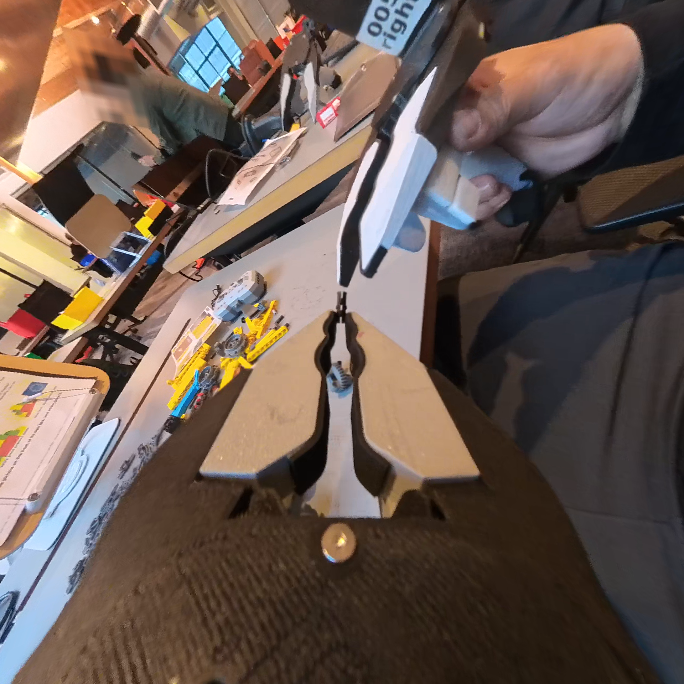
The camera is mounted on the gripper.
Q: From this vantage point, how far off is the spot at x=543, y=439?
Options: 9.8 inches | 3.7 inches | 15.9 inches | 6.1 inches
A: 9.8 inches
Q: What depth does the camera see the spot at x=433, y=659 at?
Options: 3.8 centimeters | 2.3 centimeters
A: 3.8 centimeters
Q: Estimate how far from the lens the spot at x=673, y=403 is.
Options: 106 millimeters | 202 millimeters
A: 202 millimeters
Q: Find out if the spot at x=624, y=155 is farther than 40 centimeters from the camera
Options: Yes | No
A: No
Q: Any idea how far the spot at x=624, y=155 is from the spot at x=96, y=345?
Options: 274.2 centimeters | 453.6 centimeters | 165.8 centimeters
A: 453.6 centimeters
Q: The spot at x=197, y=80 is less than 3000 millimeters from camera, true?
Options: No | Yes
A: No
